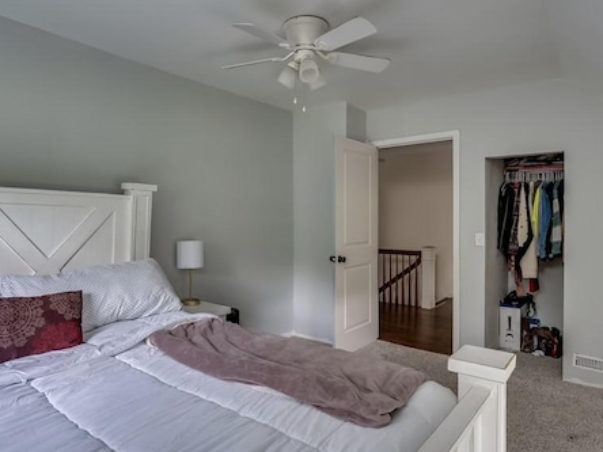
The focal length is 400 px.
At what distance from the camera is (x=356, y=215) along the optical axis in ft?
13.0

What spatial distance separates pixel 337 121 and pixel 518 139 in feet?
5.21

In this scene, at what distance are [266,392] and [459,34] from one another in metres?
2.40

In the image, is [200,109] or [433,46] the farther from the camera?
[200,109]

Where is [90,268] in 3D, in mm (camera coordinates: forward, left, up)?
(2202, 1206, -240)

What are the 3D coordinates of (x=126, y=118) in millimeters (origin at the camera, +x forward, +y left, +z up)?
(2860, 1280, 782)

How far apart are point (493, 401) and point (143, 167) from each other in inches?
104

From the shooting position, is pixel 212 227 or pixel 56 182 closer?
pixel 56 182

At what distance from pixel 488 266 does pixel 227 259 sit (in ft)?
7.77

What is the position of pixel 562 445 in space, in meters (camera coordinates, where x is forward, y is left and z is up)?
(2.27, -1.43, -1.21)

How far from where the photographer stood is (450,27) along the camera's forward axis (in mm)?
2478

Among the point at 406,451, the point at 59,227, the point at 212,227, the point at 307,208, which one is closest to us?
the point at 406,451

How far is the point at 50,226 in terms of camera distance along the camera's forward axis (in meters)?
2.31

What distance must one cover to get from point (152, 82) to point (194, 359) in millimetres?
2278

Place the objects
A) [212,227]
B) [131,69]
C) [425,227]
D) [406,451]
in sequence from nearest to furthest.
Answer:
1. [406,451]
2. [131,69]
3. [212,227]
4. [425,227]

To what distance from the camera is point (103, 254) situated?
8.48 feet

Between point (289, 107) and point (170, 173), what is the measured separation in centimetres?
162

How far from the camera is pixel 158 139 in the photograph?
3073 millimetres

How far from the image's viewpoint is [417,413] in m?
1.29

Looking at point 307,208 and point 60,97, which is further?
point 307,208

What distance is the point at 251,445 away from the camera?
107cm

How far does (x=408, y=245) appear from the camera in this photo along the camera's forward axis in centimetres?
702

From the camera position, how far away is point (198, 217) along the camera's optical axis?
3363mm
